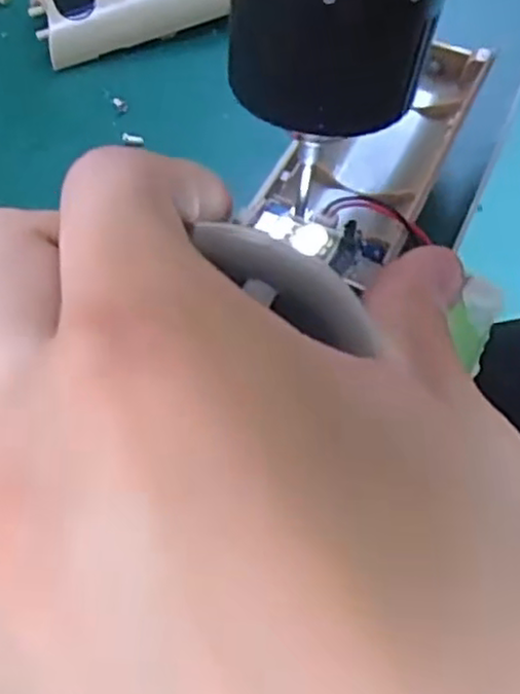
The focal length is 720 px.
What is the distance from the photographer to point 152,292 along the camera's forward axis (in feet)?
0.277

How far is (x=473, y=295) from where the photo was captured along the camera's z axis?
0.593 ft

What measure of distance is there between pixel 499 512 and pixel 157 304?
0.147 ft

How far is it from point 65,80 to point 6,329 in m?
0.159

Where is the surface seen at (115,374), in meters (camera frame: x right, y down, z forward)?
(-0.015, 0.003, 0.076)

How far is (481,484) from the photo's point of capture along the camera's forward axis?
0.088 meters

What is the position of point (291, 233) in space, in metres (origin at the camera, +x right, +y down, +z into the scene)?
(0.006, -0.023, 0.146)

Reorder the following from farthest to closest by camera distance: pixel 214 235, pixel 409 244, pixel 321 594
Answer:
pixel 409 244 > pixel 214 235 > pixel 321 594

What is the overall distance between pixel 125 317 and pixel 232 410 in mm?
16

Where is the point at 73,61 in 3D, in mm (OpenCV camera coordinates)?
(-61, -93, 226)

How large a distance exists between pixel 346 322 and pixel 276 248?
0.80 inches

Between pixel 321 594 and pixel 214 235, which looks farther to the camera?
pixel 214 235

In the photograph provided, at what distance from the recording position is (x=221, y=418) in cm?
7.7

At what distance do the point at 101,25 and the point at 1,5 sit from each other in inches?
1.90

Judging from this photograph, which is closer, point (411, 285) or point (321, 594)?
point (321, 594)

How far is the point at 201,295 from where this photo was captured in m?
0.086

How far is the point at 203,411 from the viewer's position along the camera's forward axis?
7.7 centimetres

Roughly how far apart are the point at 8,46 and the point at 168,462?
208mm

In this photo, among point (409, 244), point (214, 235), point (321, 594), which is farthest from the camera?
point (409, 244)

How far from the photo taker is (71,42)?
0.223 metres

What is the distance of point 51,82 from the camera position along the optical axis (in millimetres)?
226

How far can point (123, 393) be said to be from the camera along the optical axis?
76mm

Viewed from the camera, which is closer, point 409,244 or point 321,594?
point 321,594
